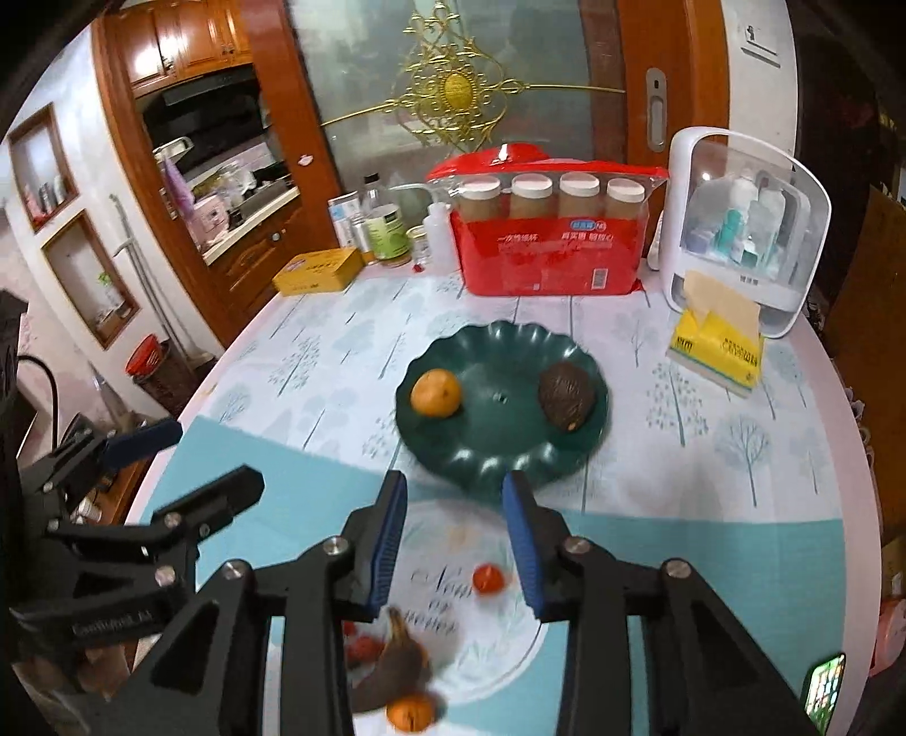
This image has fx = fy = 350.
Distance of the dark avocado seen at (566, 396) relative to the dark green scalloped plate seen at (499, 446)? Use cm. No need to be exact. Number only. 9
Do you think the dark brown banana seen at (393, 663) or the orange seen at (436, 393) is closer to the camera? dark brown banana
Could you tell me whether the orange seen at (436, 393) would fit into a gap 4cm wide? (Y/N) N
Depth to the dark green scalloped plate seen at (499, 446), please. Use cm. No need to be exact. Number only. 36
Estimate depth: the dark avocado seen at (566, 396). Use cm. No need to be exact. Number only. 33
